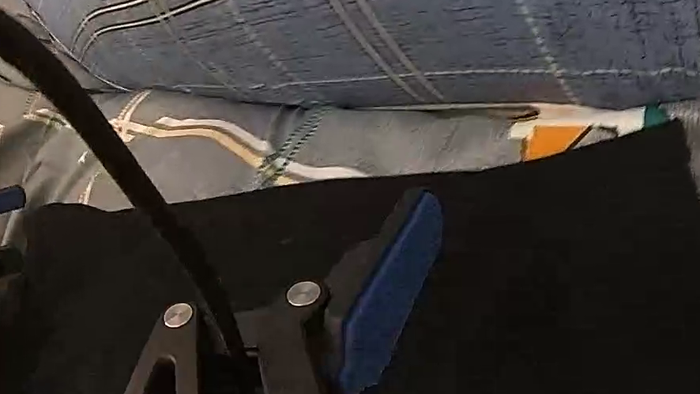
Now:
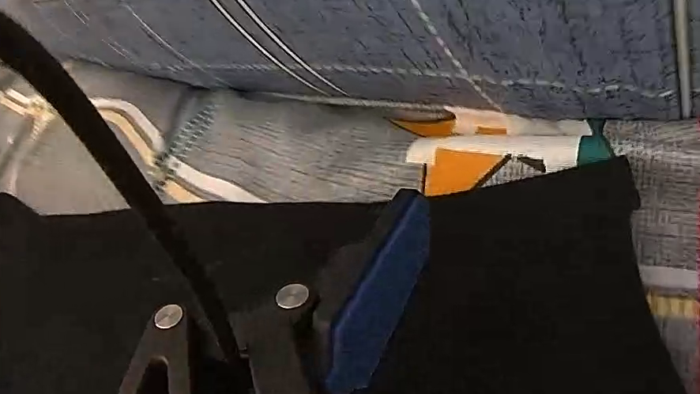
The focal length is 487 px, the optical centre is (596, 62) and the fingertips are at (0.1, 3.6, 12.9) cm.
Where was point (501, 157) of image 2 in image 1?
[585, 128]
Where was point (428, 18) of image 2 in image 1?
[533, 22]
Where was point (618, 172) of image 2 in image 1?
[673, 133]
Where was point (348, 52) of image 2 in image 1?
[461, 57]
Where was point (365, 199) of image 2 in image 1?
[475, 168]
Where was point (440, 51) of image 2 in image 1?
[538, 50]
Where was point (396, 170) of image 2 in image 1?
[500, 145]
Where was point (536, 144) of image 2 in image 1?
[612, 116]
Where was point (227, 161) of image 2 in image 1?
[342, 154]
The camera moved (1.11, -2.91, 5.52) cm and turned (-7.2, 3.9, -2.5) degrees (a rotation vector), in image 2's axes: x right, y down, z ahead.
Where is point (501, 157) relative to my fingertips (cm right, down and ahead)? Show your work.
Match in image 1: (585, 128)
Lens distortion: small
Without the rotation = (585, 128) rotated by (7.2, -3.9, 2.5) degrees = (550, 65)
Parallax in y = 65 - 157 = -92 px
Pixels from centre = 65 - 62 = 3 px
Depth = (focal length × move down - pixels from centre × move ahead) / parallax = (487 × (-2.91) - 3 × 5.52) / (-92) = (-1417.17 - 16.56) / (-92) = -1433.73 / (-92) = 15.6 cm
Right of the camera = (x - centre x) × depth / focal length = (501 - 596) × 15.6 / 487 = -3.0 cm
Down from the camera = (y - centre y) × depth / focal length = (157 - 62) × 15.6 / 487 = 3.0 cm
From the fingertips = (right, down, depth) - fingertips = (-3.0, 3.0, 15.6) - (0.1, 3.6, 12.9) = (-3.1, -0.6, 2.7) cm
Between the fingers? no
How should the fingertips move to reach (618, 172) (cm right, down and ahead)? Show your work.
Match in image 1: (673, 133)
Lens distortion: small
Without the rotation = (673, 133) rotated by (7.2, -3.9, 2.5) degrees = (637, 73)
Parallax in y = 73 - 172 = -99 px
Pixels from centre = 73 - 62 = 11 px
Depth = (focal length × move down - pixels from centre × move ahead) / parallax = (487 × (-2.91) - 11 × 5.52) / (-99) = (-1417.17 - 60.72) / (-99) = -1477.89 / (-99) = 14.9 cm
Right of the camera = (x - centre x) × depth / focal length = (618 - 596) × 14.9 / 487 = 0.7 cm
Down from the camera = (y - centre y) × depth / focal length = (172 - 62) × 14.9 / 487 = 3.4 cm
From the fingertips = (right, down, depth) - fingertips = (0.7, 3.4, 14.9) - (0.1, 3.6, 12.9) = (0.6, -0.2, 2.0) cm
Between the fingers? no
